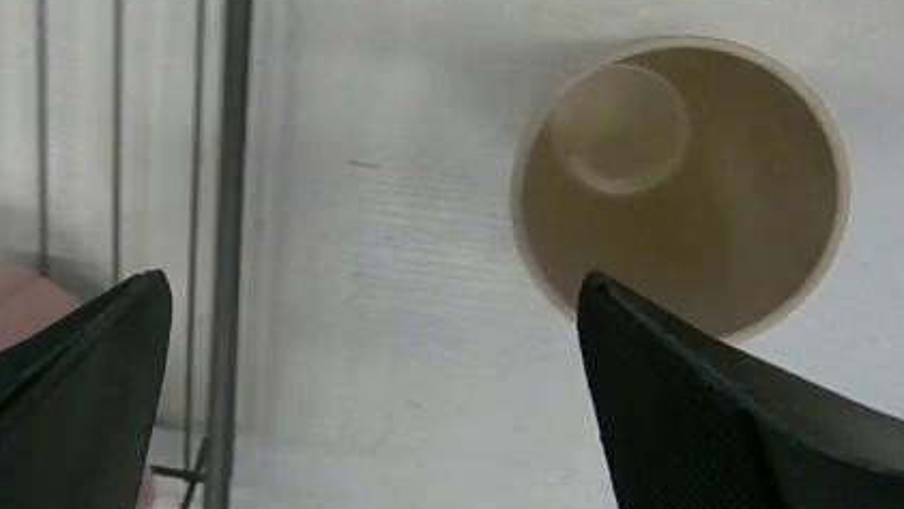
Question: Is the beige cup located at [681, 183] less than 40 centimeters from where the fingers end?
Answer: Yes.

